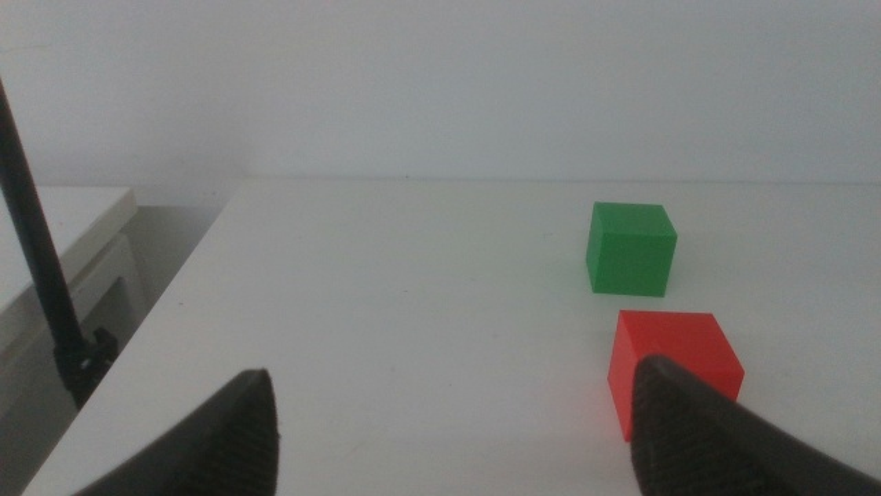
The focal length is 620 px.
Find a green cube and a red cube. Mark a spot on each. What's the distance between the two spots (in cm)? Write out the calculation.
Green cube: at (632, 248), depth ≈ 44.3 cm
Red cube: at (680, 335), depth ≈ 32.4 cm
Offset across the image ≈ 4.7 cm
Depth offset = 44.3 − 32.4 = 11.9 cm
Distance = √(offset across the image² + depth offset²) = √(4.7² + 11.9²) = 12.8 cm
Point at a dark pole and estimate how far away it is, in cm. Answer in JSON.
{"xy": [40, 248], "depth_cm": 42.5}
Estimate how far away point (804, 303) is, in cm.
45.2
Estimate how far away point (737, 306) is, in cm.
45.0
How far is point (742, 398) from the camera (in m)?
0.365
